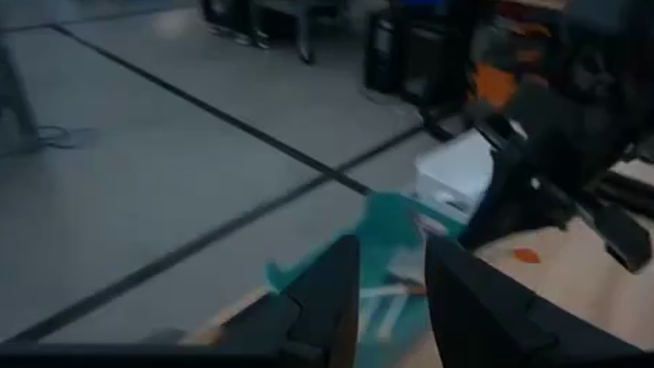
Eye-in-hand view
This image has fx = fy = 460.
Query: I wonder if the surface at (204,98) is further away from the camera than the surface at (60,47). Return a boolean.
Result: false
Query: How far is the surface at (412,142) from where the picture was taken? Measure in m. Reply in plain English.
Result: 2.7 metres from the camera.
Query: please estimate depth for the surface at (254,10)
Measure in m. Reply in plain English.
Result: That's 3.9 metres.
